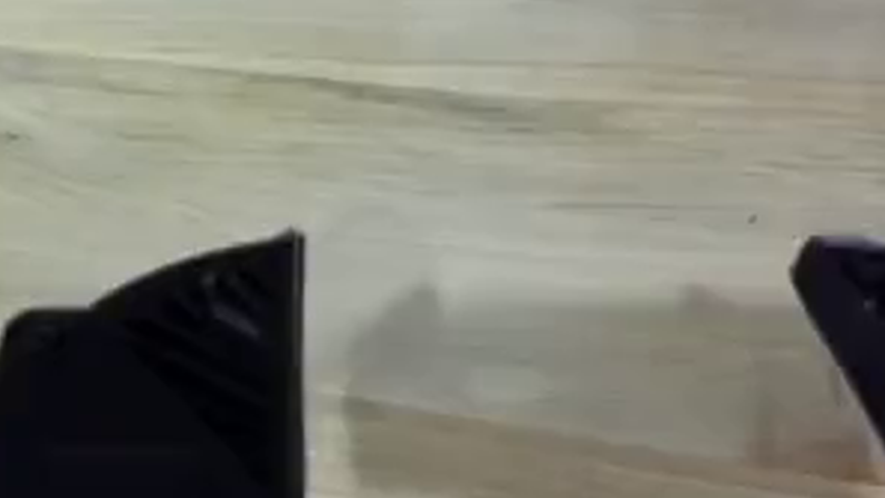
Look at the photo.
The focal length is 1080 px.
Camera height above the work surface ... 46 centimetres
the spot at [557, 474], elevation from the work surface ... 0 centimetres
